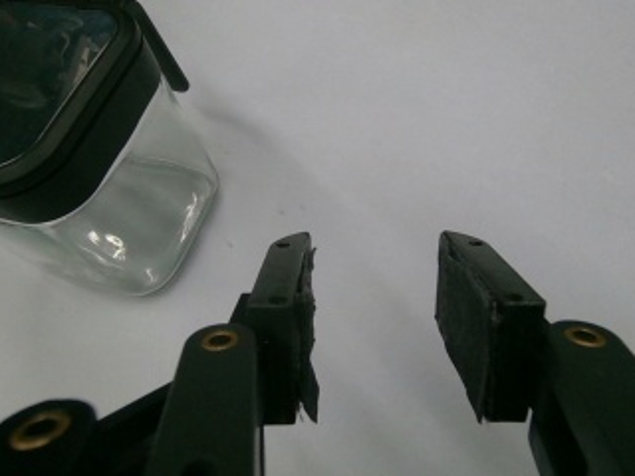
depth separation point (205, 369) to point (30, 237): 146 millimeters.
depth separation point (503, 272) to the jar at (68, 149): 45 millimeters.
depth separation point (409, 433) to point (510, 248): 27 millimeters.
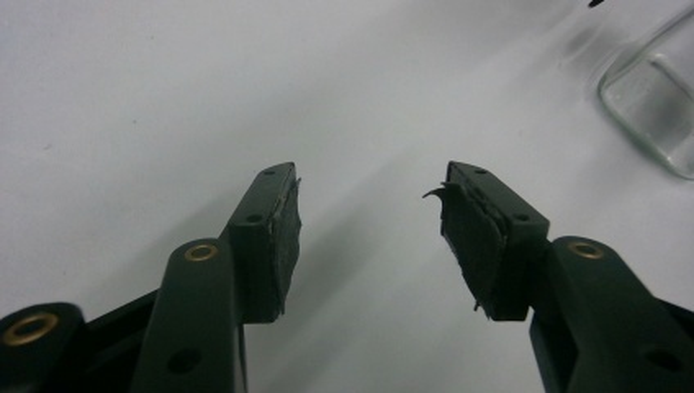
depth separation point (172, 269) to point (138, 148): 66 millimeters.
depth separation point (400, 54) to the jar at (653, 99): 27 millimeters.
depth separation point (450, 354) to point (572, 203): 34 millimeters.
